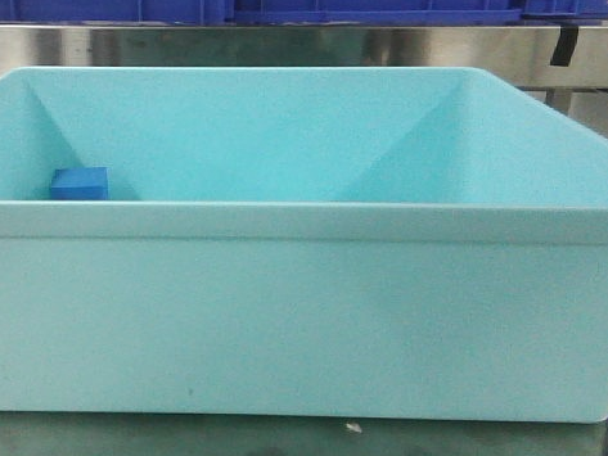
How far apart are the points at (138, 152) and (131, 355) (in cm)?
23.0
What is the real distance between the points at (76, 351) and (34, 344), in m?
0.017
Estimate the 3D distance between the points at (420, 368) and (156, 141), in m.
0.264
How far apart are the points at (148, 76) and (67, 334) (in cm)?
23.9
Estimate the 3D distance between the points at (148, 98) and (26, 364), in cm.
23.8
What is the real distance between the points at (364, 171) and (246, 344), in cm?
24.1
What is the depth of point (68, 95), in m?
0.443
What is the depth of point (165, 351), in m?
0.251
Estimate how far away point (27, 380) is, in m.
0.259
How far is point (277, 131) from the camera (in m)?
0.447
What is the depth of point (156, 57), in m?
0.623
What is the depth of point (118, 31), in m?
0.618
